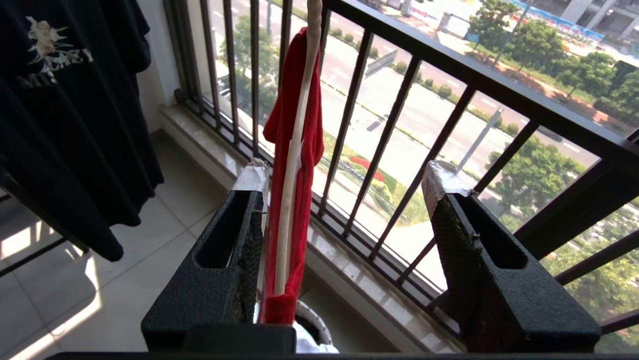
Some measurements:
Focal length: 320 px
Taking depth into account, the spot at pixel x=126, y=233 and the spot at pixel x=172, y=233 are 0.19 meters apart.
The picture puts the spot at pixel x=148, y=189 at a depth of 0.88 meters.
Measured from the camera, the spot at pixel x=312, y=252 is 1.30 meters away.
Along the camera's viewing axis, the spot at pixel x=172, y=233 is 1.46 meters out.
